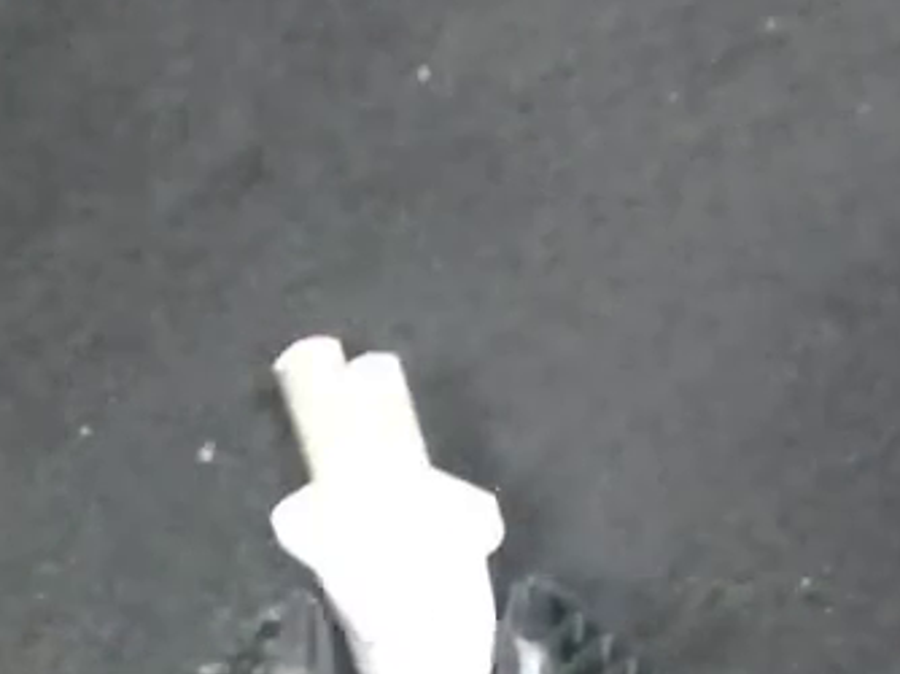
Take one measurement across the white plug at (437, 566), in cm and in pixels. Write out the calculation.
Actual size ≈ 1.9 cm
Edge pixels: (340, 624), (503, 528)
Apparent size = √((503 − 340)² + (624 − 528)²) = 189 px
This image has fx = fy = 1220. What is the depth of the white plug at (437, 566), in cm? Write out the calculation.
Distance from the camera = focal length × actual size / apparent size = 1220 × 1.9 / 189 = 12.3 cm
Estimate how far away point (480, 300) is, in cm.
12.2
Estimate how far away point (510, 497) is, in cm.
12.9
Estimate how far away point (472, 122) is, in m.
0.12
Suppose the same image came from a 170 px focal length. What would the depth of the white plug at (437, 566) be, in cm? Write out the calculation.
Distance from the camera = focal length × actual size / apparent size = 170 × 1.9 / 189 = 1.7 cm
